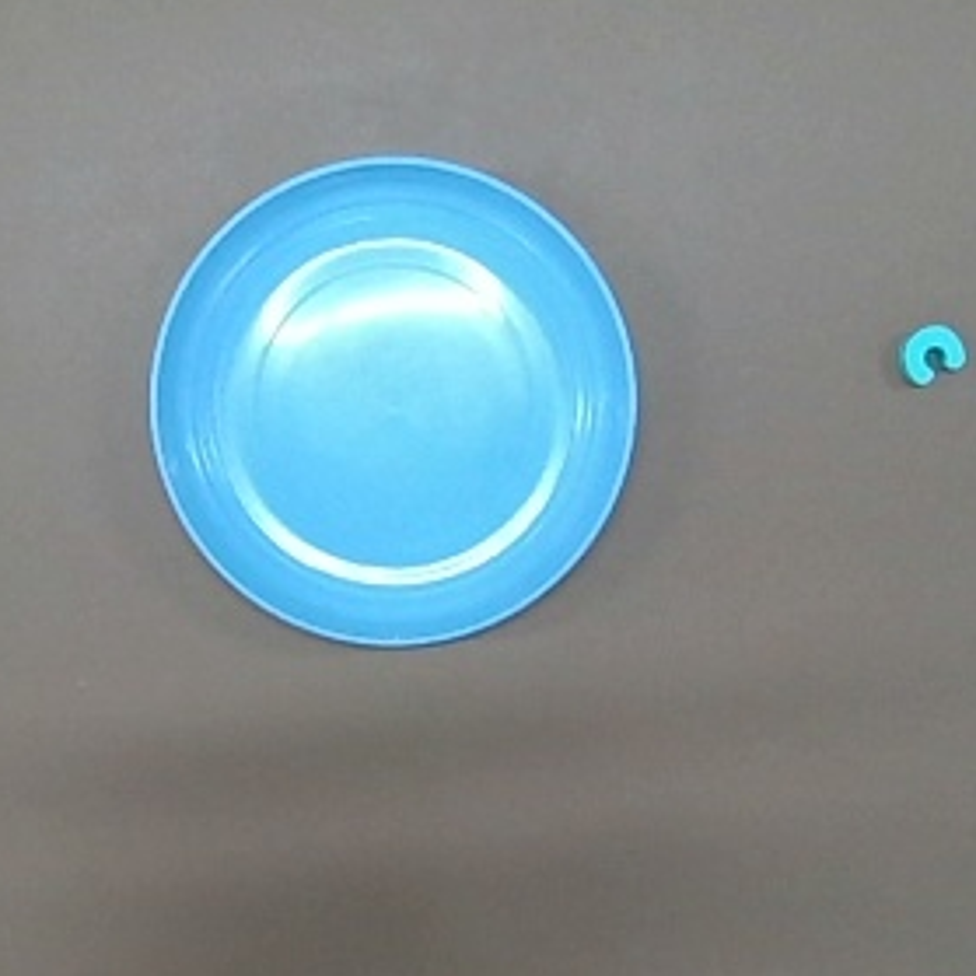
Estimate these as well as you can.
Edge to edge, the blue plate spans 8 inches.
